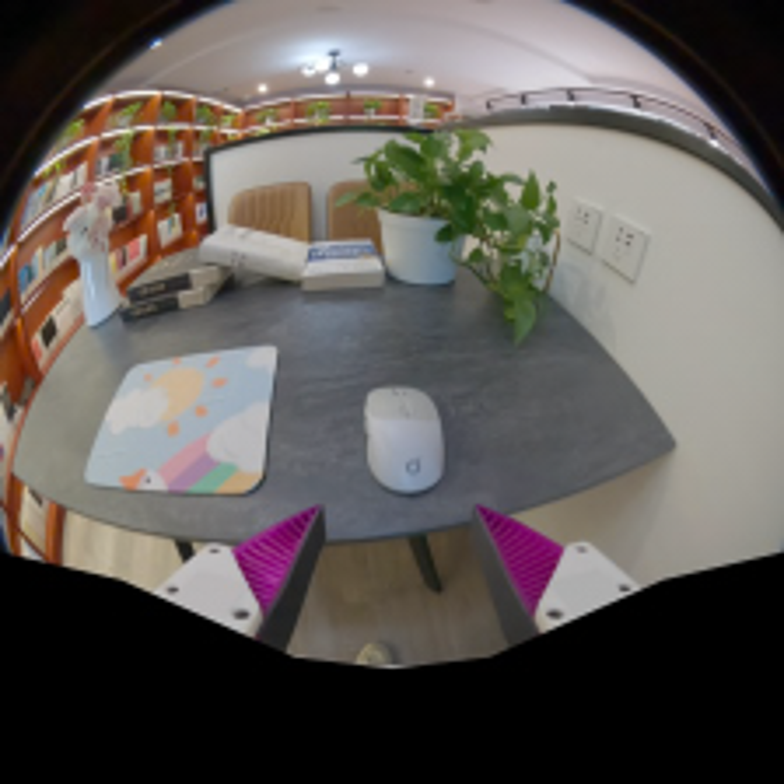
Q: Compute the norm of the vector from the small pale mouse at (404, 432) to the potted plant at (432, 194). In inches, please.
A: 13.7 inches.
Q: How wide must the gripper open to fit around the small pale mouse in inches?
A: 2.3 inches.
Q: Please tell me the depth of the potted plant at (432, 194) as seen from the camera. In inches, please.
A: 14.7 inches.
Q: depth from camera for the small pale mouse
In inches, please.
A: 9.2 inches.
